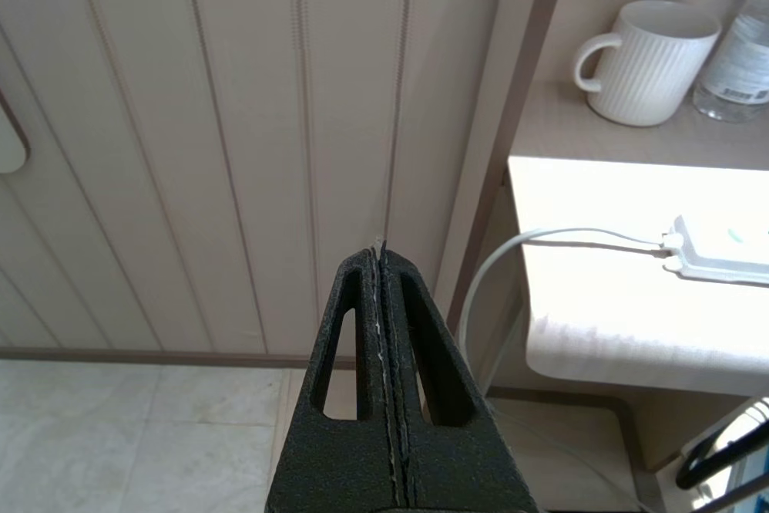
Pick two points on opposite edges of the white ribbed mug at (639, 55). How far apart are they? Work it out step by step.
True size ≈ 9.3 cm
Edge pixels: (603, 35), (689, 84)
Apparent size = √((689 - 603)² + (84 - 35)²) = 99 px
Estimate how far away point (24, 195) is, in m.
0.730
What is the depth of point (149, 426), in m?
0.982
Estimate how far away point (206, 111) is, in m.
0.618
